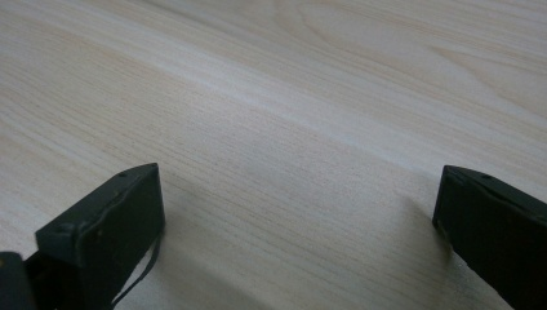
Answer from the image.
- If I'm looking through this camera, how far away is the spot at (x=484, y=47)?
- ~13.7 centimeters
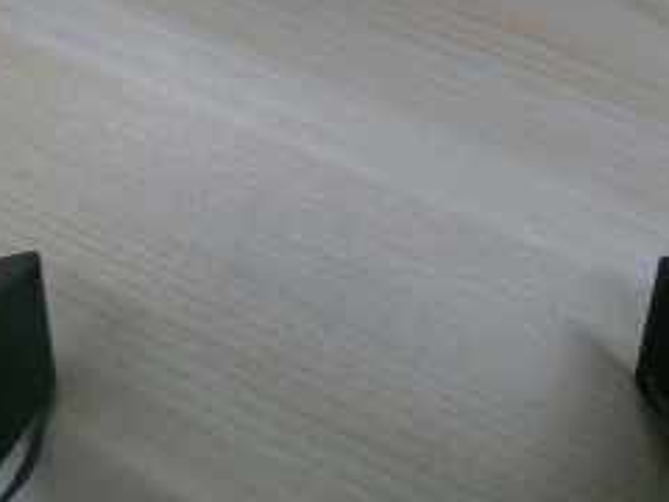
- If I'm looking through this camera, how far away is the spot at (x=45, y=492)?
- ~8.8 centimeters
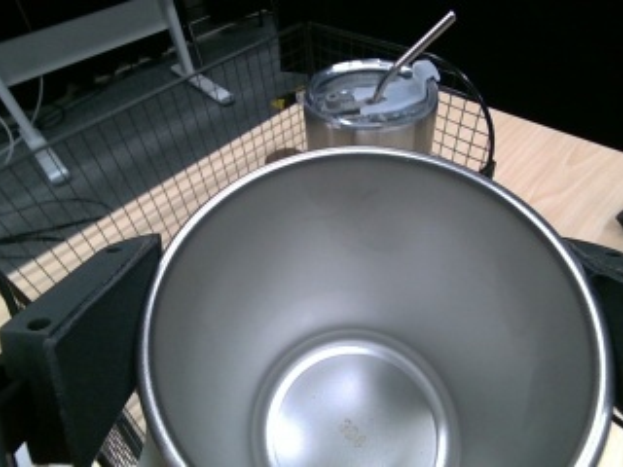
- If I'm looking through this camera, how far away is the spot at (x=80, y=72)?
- ~203.0 centimeters
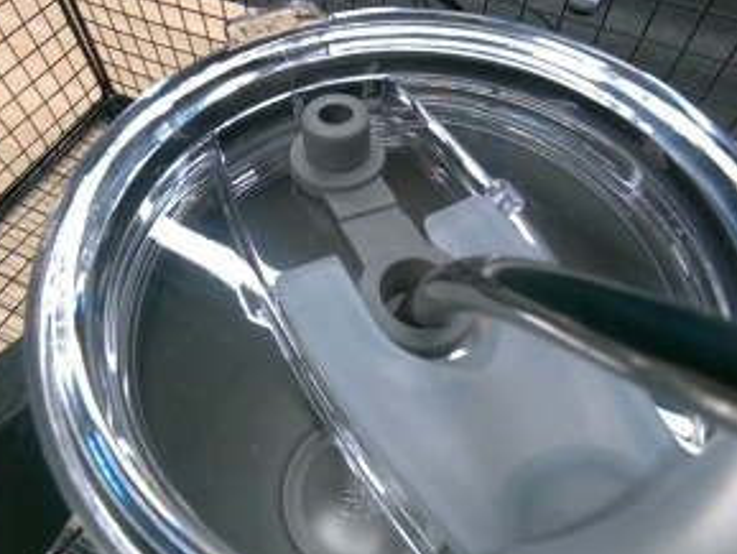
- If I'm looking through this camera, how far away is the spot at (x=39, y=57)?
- ~35.3 centimeters
